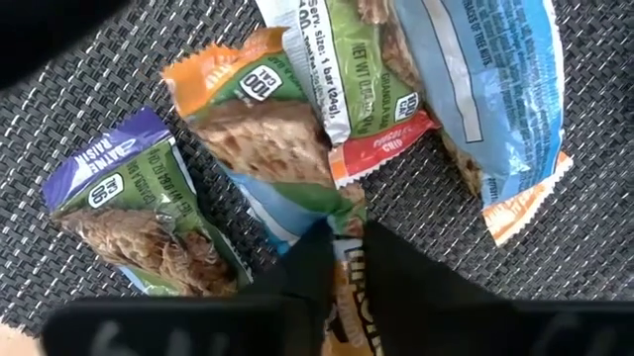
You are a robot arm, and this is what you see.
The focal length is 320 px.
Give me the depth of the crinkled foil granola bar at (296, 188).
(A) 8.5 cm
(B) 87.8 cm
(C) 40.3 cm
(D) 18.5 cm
A
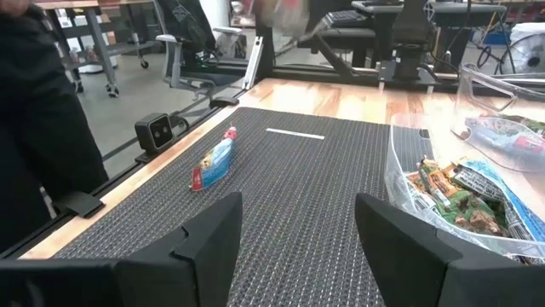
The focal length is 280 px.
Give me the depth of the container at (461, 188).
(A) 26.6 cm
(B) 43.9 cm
A
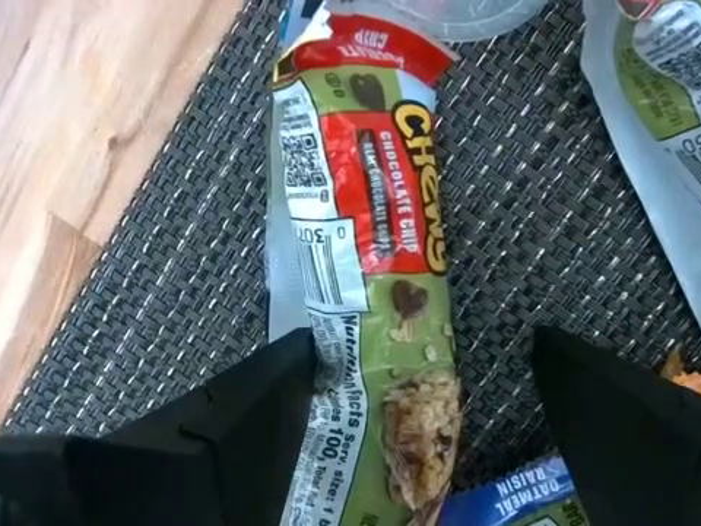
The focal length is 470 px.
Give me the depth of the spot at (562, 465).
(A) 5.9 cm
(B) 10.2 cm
B
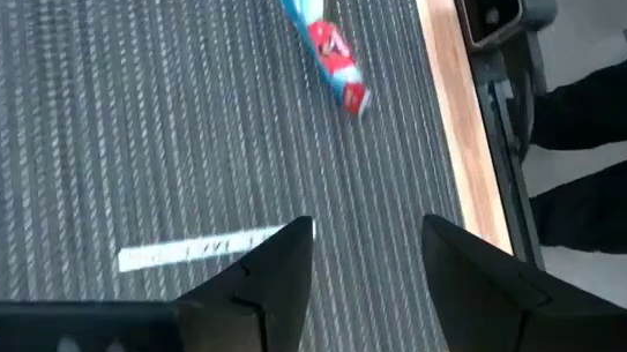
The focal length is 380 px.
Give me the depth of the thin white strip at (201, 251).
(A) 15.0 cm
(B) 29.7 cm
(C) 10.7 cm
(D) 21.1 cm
D
